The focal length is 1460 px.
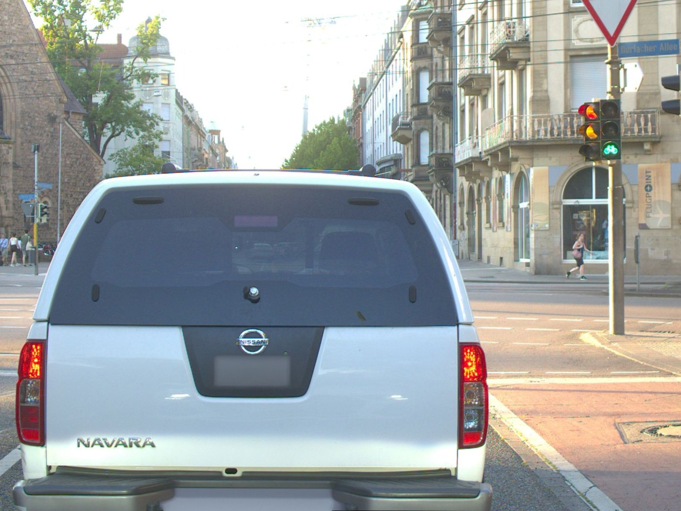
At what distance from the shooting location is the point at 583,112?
50.6 metres

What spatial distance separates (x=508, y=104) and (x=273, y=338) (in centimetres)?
5664

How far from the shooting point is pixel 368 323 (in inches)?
210

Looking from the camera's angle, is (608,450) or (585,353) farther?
(585,353)

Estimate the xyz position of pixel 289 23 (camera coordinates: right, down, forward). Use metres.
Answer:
(-1.28, -5.81, 36.68)

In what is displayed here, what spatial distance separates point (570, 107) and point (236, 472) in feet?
154

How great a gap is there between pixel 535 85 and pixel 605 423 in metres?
44.6

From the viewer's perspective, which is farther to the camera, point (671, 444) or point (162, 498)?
point (671, 444)

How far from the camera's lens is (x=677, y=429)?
10.9 m

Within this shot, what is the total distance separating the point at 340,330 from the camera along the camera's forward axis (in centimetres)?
531

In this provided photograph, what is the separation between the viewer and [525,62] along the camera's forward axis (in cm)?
5504

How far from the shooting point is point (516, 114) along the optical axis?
60.0 m

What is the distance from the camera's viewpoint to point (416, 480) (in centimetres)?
529

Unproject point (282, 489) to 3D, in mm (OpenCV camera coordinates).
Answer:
(-208, 841, 5283)

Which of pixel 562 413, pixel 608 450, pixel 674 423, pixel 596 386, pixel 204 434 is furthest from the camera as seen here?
pixel 596 386

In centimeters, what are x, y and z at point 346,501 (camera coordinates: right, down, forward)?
(2, 88, 528)

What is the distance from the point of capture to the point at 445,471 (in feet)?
17.3

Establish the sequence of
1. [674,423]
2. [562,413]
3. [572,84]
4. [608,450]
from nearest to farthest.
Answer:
[608,450]
[674,423]
[562,413]
[572,84]

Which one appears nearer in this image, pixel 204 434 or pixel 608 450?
pixel 204 434

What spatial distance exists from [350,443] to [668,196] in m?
45.9

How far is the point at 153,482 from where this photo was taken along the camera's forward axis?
17.4 feet

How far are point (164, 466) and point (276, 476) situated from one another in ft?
1.33

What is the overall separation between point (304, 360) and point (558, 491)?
13.1 ft
